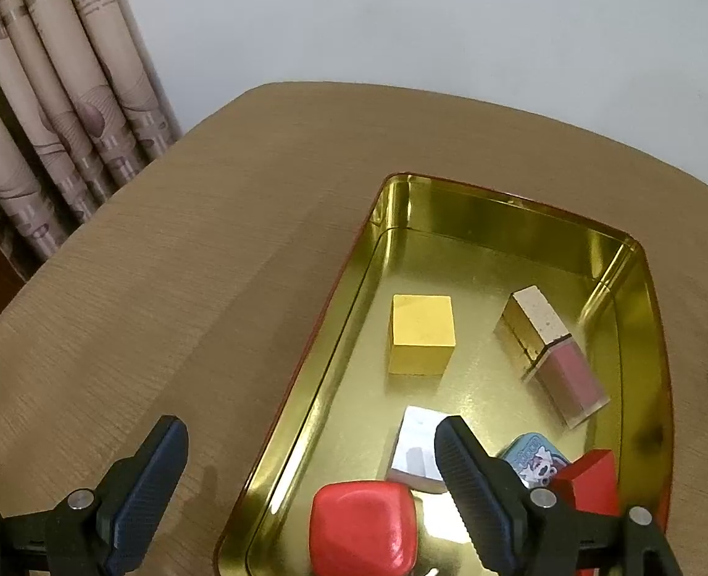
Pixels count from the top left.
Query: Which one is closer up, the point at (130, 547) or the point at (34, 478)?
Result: the point at (130, 547)
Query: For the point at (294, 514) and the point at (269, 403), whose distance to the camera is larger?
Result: the point at (269, 403)
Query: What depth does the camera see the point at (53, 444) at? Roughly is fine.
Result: roughly 158 millimeters
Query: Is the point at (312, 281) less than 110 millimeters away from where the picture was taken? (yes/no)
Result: no
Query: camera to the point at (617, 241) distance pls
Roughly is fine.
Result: roughly 194 millimeters
